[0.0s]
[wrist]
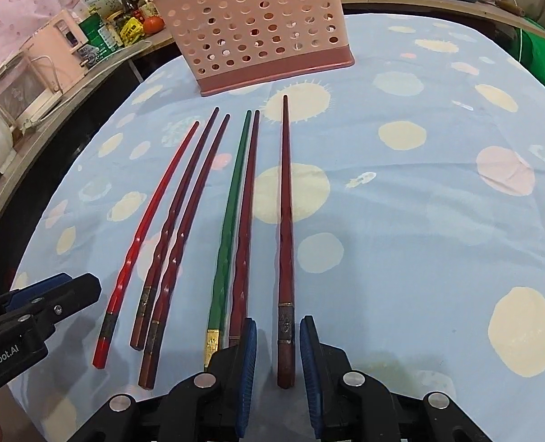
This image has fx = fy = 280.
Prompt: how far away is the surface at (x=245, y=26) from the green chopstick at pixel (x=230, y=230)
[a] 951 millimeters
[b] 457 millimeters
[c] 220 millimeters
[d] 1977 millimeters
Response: [c] 220 millimeters

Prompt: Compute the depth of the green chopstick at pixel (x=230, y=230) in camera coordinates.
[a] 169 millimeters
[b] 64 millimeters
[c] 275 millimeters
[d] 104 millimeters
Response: [a] 169 millimeters

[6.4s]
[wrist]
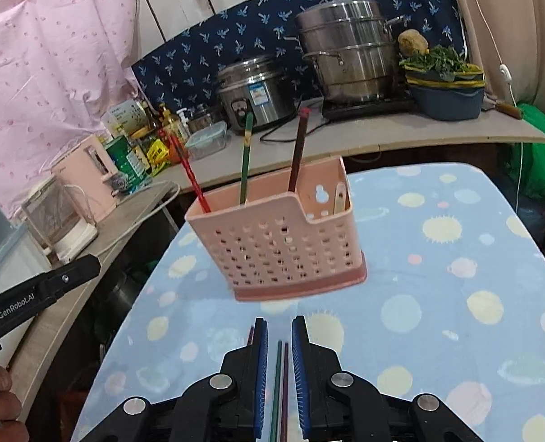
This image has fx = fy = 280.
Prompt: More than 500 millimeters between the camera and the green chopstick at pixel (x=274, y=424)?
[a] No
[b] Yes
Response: [a] No

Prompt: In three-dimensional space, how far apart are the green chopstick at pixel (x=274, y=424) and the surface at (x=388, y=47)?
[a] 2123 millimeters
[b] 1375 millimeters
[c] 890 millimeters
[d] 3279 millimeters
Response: [c] 890 millimeters

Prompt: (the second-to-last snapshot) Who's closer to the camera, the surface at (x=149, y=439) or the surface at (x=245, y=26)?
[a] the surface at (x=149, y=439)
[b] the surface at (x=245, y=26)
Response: [a] the surface at (x=149, y=439)

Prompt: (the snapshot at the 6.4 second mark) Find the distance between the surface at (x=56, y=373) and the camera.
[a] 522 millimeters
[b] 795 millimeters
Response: [a] 522 millimeters

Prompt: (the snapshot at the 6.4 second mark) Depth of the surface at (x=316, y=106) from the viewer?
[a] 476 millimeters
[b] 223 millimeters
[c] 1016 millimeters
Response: [c] 1016 millimeters

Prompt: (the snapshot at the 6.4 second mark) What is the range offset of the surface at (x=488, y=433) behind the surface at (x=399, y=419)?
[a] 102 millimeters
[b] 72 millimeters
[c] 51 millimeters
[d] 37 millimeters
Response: [b] 72 millimeters

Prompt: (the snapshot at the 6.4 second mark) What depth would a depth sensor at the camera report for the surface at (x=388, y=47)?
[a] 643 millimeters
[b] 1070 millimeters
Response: [a] 643 millimeters

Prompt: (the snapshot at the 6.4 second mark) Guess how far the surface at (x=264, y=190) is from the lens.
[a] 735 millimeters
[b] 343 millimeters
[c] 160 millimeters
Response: [b] 343 millimeters

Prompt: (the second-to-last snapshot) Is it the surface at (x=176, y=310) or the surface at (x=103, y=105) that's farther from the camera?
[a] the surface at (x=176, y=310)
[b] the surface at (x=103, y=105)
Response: [b] the surface at (x=103, y=105)

